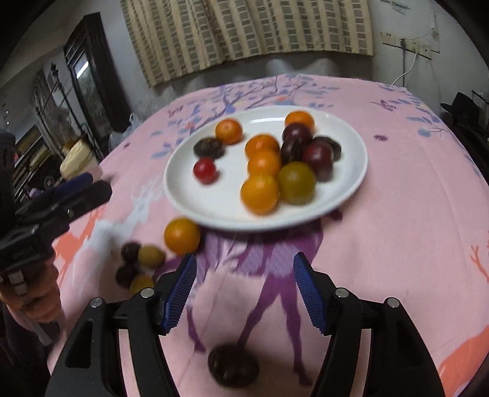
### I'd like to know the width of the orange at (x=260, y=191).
Roughly 3.4 cm

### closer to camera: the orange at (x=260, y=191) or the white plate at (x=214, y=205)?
The orange

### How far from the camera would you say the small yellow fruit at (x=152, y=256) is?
Roughly 16.7 cm

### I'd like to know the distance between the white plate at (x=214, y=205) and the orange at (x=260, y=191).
Roughly 6.6 cm

